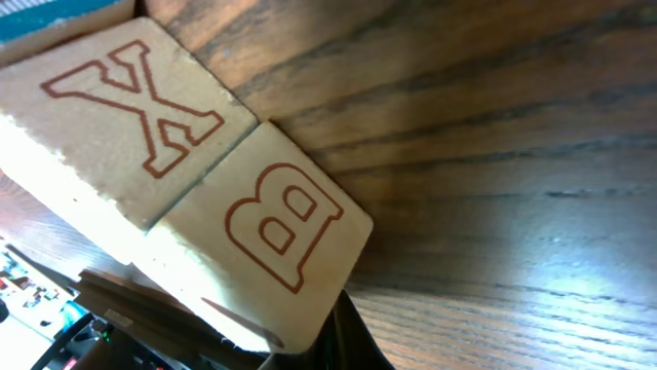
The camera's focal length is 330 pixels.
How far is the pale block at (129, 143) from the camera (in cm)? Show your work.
Real size ≈ 3.1 cm
Opposite edges: (36, 57), (183, 193)
Apparent size = sqrt((183 - 36)^2 + (193 - 57)^2) = 200 px
Distance = focal length * real size / apparent size = 330 * 3.1 / 200 = 5.1 cm
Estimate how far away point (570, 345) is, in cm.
6.8
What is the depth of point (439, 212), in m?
0.061
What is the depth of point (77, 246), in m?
0.272
